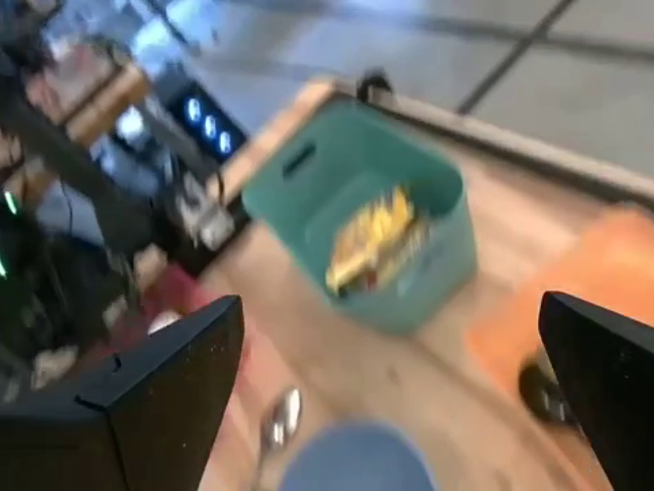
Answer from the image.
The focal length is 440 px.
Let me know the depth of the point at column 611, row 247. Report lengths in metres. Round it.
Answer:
about 0.39 metres
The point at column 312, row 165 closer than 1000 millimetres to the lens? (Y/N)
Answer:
Y
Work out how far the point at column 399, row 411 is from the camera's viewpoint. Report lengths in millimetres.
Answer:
about 440 millimetres
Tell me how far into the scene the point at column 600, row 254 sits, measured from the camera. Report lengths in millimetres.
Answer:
about 388 millimetres
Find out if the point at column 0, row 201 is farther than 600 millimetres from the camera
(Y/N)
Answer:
N
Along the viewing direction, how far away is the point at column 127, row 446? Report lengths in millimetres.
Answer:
about 64 millimetres
